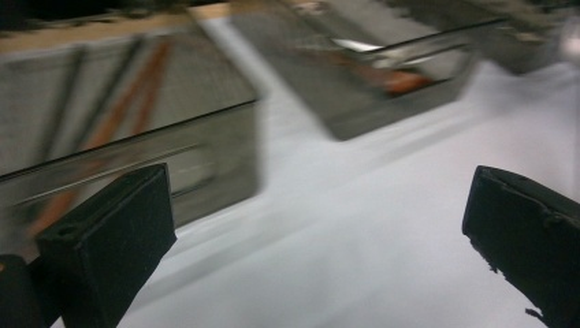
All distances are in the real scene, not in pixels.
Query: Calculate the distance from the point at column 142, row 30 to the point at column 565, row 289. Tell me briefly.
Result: Straight line: 39.0 centimetres.
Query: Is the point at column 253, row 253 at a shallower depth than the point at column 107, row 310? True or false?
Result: False
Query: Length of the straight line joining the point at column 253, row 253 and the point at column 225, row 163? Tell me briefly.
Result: Looks like 5.6 centimetres.
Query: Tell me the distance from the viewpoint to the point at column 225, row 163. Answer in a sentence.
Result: That's 16.3 centimetres.
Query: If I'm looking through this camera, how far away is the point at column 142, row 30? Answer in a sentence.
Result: It's roughly 33.0 centimetres from the lens.
